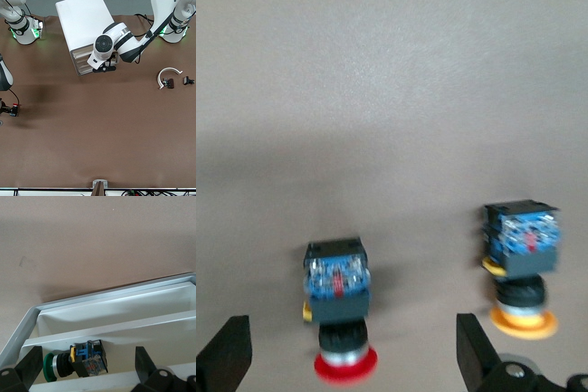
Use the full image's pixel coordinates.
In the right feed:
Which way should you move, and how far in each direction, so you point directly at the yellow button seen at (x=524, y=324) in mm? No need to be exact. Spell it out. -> right one hundred millimetres, down twenty-four millimetres
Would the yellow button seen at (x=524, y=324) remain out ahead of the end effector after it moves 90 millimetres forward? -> nope
